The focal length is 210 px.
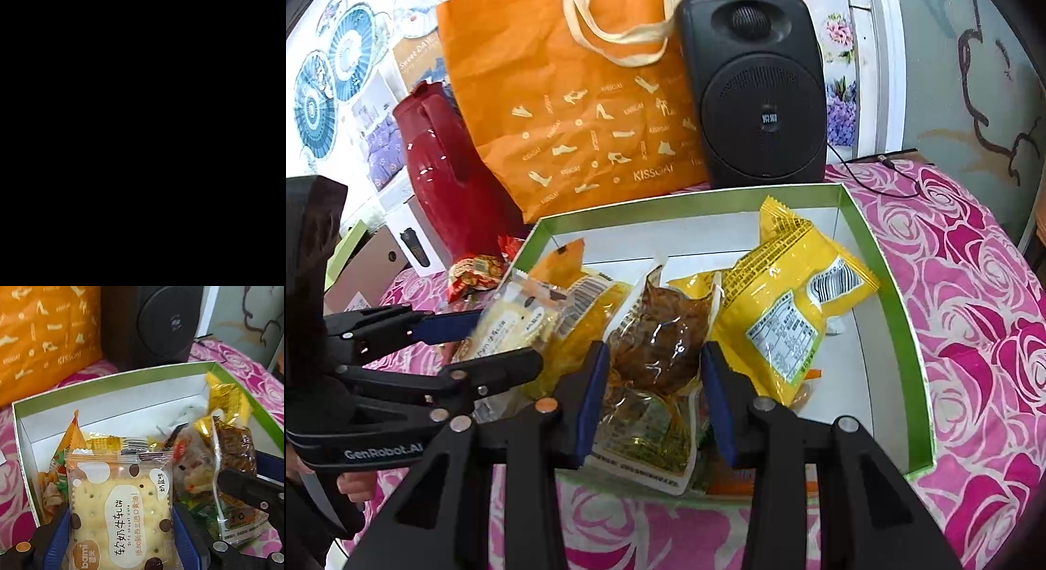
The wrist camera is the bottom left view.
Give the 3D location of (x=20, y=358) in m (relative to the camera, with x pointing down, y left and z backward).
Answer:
(-0.094, 0.152, -0.223)

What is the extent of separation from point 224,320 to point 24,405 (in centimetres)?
61.5

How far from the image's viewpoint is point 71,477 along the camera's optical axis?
0.368 ft

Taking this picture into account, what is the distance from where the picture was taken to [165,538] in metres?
0.10

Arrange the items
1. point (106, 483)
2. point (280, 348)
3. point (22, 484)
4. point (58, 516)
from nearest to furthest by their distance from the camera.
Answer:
1. point (58, 516)
2. point (106, 483)
3. point (22, 484)
4. point (280, 348)

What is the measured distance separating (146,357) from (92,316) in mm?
115

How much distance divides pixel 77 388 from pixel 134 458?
0.394 ft

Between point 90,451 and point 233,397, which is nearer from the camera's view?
point 90,451

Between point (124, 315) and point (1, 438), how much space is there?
230 millimetres

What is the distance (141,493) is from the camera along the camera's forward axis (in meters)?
0.11

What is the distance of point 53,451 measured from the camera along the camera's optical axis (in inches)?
8.84

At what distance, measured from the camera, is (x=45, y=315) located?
224 mm

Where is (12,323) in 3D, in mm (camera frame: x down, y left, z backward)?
(-133, 151, -192)

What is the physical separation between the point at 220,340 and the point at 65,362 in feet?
1.73

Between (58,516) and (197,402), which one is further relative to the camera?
(197,402)

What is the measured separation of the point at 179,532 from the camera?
9.4 cm

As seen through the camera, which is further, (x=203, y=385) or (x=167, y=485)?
(x=203, y=385)

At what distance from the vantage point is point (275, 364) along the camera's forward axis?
3.363 ft

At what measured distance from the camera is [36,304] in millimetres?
205

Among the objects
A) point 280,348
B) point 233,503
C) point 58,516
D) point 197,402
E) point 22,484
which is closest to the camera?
point 58,516

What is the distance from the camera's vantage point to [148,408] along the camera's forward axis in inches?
11.54

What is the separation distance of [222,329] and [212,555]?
26.21 inches

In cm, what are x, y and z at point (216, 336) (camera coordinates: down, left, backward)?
(-29.1, -23.5, -57.9)
